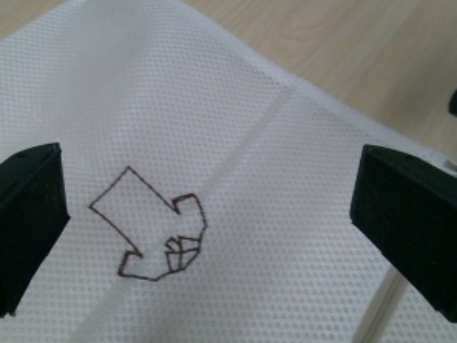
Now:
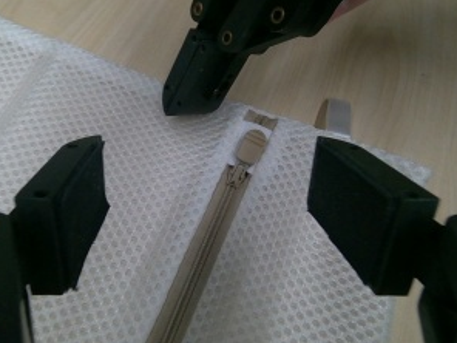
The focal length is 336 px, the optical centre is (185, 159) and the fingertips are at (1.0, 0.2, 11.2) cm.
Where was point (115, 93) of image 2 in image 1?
[337, 123]
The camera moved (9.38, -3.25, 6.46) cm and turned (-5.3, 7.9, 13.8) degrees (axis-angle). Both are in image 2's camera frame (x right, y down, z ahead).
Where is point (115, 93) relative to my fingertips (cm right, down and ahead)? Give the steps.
In image 1: (337, 123)
Lens distortion: small
With the camera's turn undone = (337, 123) rotated by (5.3, -7.9, -13.8) degrees = (271, 65)
Parallax in x = 271 - 115 = 156 px
Pixels from centre = 271 - 185 = 86 px
Depth = (focal length × move right - pixels from centre × move ahead) / parallax = (336 × 9.38 - 86 × 6.46) / 156 = (3151.68 - 555.56) / 156 = 2596.12 / 156 = 16.6 cm
Right of the camera = (x - centre x) × depth / focal length = (115 - 185) × 16.6 / 336 = -3.5 cm
Down from the camera = (y - centre y) × depth / focal length = (93 - 159) × 16.6 / 336 = -3.3 cm
From the fingertips = (right, down, depth) - fingertips = (-3.5, -3.3, 16.6) - (1.0, 0.2, 11.2) = (-4.5, -3.5, 5.4) cm
Between the fingers? no
